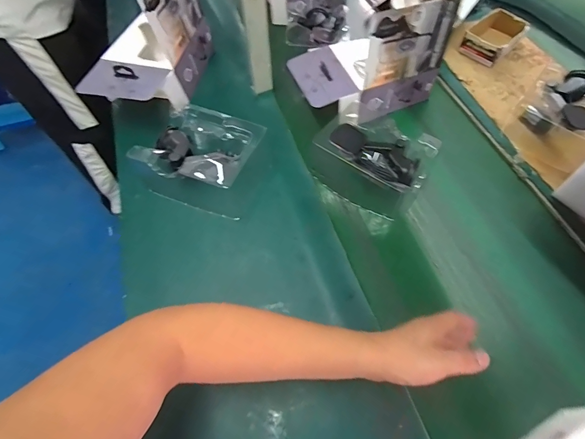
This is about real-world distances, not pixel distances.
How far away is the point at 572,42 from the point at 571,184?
1303 mm

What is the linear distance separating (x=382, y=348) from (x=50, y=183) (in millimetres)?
1736

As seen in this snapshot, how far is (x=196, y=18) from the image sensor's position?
750 mm

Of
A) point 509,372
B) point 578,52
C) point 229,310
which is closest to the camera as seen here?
point 229,310

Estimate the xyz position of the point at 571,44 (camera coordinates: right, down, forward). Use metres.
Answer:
(1.246, -0.778, 1.378)

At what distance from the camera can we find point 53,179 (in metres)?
1.625

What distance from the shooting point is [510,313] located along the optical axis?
1.816 feet

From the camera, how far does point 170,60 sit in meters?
0.692

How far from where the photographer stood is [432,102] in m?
0.756

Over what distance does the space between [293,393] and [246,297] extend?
0.160 meters

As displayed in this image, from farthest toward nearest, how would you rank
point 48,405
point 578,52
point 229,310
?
point 578,52 > point 229,310 > point 48,405

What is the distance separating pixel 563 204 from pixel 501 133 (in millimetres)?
184

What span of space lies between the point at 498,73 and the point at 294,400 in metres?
0.864

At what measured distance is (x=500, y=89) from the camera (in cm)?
77.7

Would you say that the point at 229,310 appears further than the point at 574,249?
No

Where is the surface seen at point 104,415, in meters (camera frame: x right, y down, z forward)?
(-0.143, 0.150, 0.294)

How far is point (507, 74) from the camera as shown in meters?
0.803

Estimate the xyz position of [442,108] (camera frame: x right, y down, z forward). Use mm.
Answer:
(345, -254, 744)

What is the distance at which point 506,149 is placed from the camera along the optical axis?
67.3cm

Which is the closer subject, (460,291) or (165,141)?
(460,291)

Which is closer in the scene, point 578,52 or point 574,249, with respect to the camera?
point 574,249

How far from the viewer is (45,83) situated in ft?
2.726

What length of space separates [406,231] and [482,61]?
0.563 m
